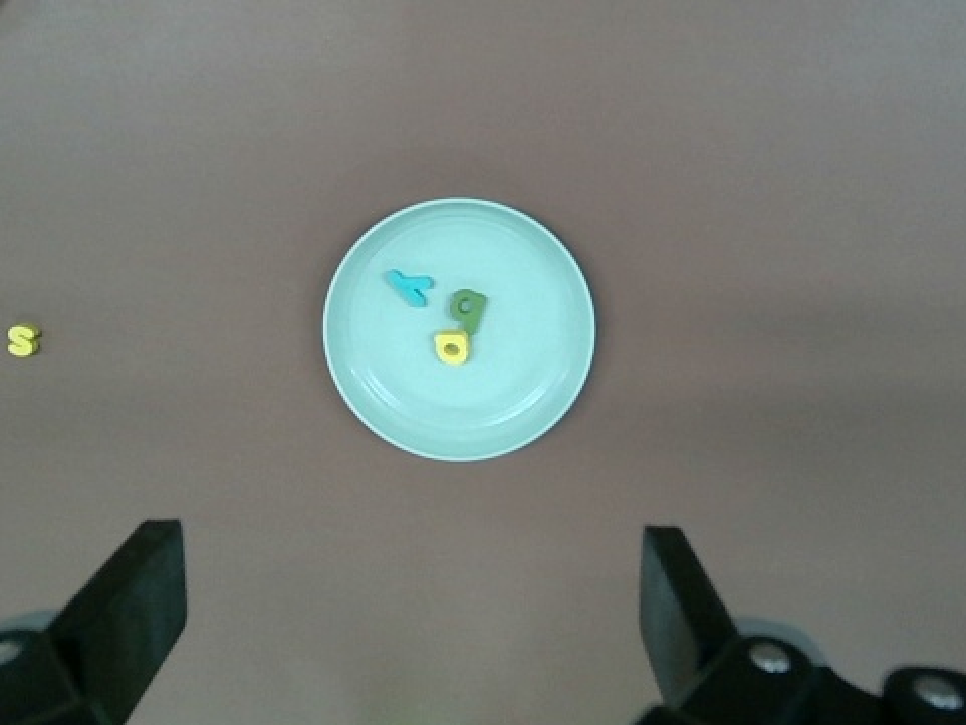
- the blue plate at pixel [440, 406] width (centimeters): 19.7
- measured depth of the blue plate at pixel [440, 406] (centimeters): 59.7
